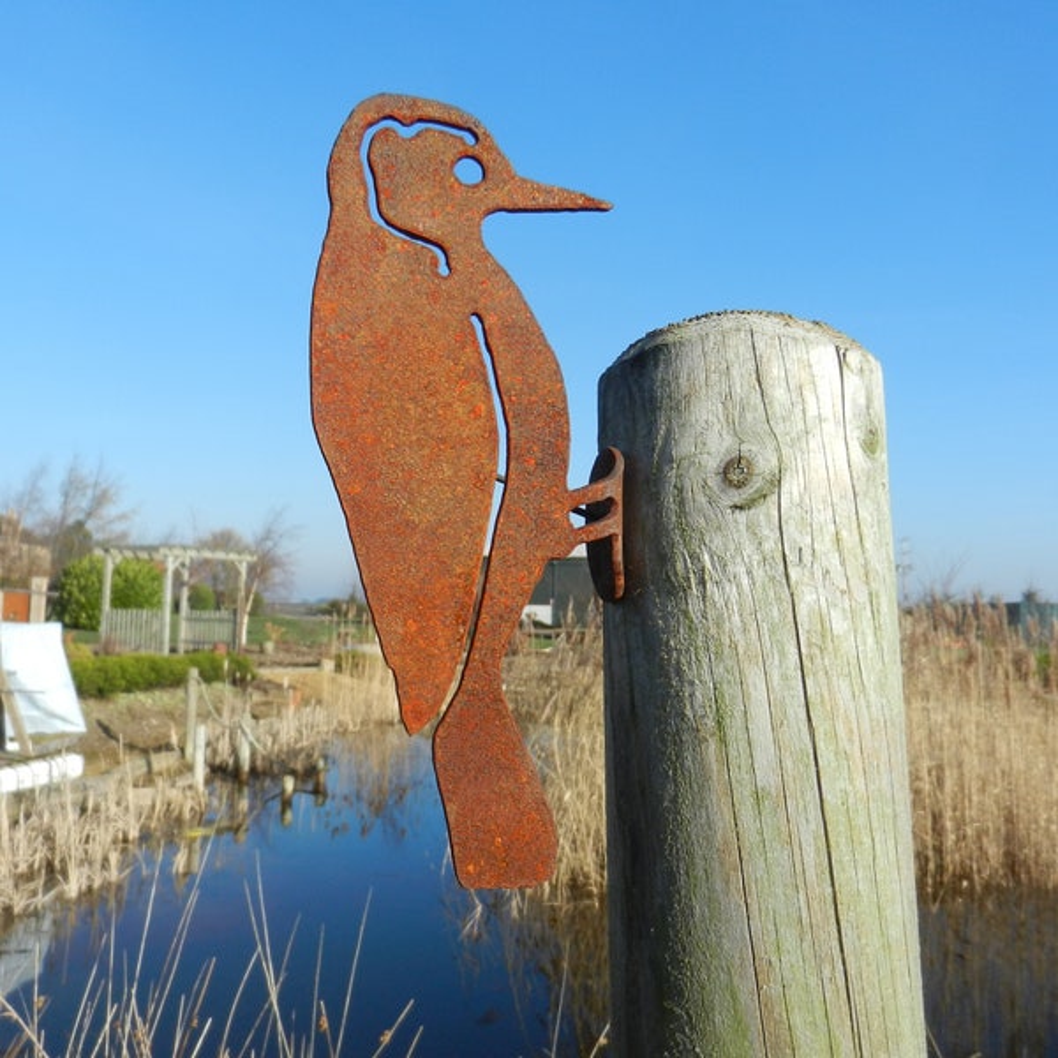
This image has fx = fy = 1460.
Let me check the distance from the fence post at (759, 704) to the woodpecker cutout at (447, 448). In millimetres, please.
134 mm

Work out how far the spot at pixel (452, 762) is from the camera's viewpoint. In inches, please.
19.2 in

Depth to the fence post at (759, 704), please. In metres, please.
0.482 m

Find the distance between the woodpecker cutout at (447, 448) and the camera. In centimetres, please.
49.0 cm

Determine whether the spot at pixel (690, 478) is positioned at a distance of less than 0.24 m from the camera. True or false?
False

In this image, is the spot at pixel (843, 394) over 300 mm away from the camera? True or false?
True

